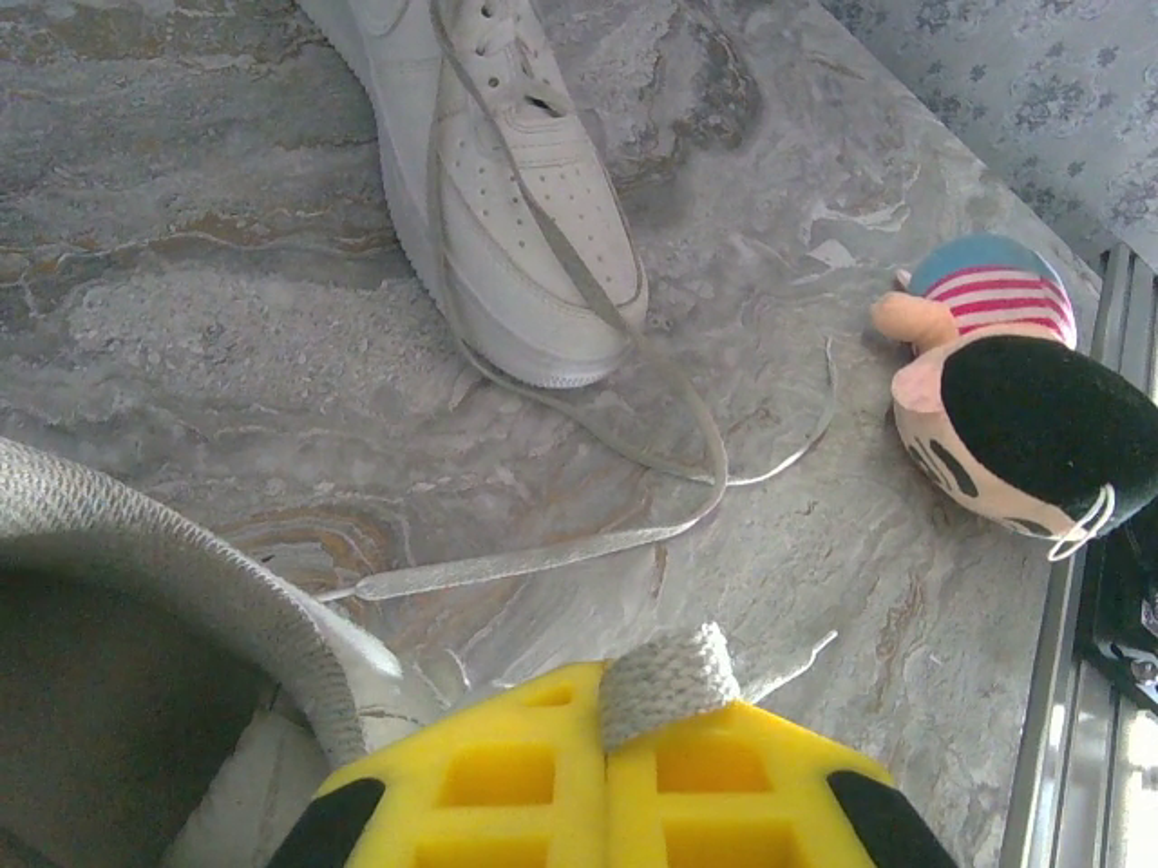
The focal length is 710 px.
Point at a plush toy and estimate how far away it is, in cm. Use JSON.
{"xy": [1039, 438], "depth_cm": 30.5}
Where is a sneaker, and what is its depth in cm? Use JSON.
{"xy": [500, 198], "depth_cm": 24.6}
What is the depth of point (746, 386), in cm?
34.3
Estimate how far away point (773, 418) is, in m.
0.342
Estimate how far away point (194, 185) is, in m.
0.260
